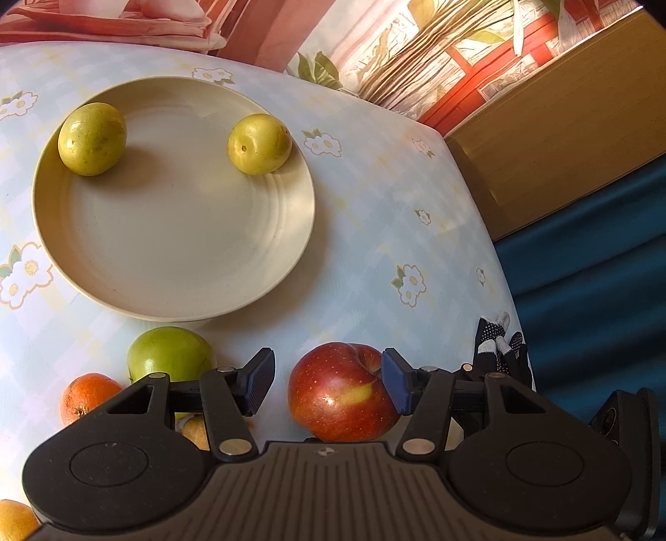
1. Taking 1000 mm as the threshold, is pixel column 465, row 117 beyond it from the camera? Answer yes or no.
no
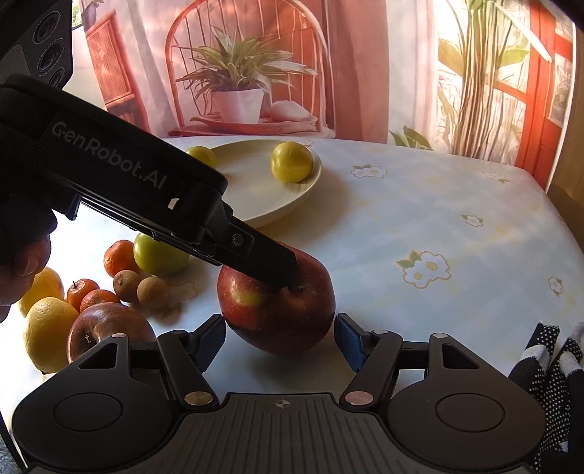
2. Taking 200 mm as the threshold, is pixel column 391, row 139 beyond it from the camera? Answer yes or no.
yes
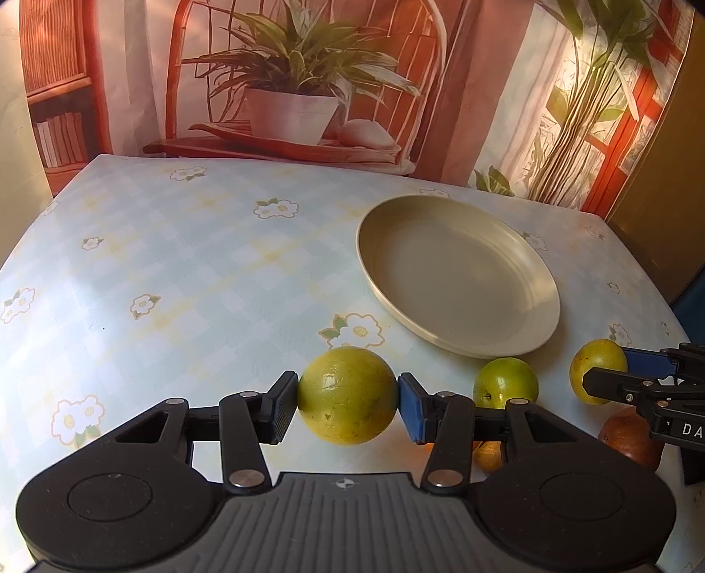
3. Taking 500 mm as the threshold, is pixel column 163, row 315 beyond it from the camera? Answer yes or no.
no
